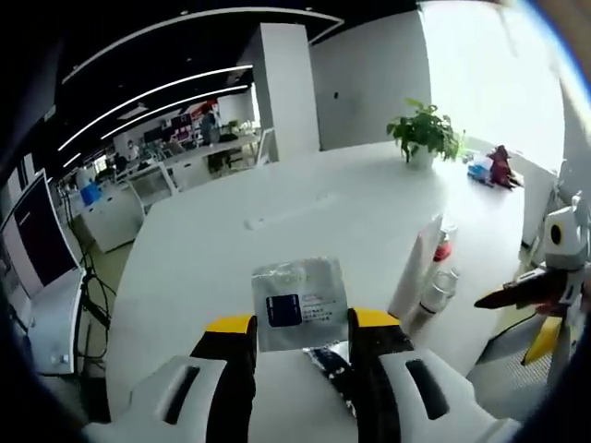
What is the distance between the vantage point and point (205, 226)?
58.1 centimetres

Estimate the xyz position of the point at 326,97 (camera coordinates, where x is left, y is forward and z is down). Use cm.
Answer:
(-48.3, 299.2, -223.2)

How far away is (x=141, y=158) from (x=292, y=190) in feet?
13.351

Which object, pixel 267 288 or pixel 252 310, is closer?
pixel 267 288

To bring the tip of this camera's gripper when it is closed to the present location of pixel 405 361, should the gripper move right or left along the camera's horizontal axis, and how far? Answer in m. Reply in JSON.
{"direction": "right", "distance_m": 0.040}

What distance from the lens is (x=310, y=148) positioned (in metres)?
3.002

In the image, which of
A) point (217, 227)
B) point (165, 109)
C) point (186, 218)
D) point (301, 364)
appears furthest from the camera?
point (165, 109)

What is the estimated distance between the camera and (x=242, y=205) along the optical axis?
0.673 meters

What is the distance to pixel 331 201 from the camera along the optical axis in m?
0.616

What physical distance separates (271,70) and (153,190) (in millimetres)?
2188

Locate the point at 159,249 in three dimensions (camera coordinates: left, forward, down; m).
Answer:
(0.441, 0.495, 0.089)

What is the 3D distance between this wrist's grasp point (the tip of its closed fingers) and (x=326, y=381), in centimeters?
18.2

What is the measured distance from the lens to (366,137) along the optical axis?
109.85 inches

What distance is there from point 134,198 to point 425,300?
2.230 metres

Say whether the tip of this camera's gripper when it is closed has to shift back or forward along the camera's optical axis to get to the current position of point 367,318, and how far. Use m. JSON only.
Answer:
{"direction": "back", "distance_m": 0.040}

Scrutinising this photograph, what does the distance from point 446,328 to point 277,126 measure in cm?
289.2

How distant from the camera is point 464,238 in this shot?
1.232ft

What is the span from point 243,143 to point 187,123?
2696 millimetres

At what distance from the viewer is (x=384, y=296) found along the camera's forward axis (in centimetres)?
30.0

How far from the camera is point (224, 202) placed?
717 mm

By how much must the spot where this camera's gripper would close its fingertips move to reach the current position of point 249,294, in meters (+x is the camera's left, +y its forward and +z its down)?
(0.091, 0.218, 0.088)

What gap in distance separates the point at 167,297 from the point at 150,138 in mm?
4856

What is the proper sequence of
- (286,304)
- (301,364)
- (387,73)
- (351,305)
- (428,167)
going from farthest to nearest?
(387,73) > (428,167) > (351,305) > (301,364) > (286,304)

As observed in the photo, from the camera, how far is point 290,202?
2.118 feet

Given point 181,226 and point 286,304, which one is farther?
point 181,226

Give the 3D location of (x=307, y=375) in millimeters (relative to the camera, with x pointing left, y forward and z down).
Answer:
(-11, 206, 210)
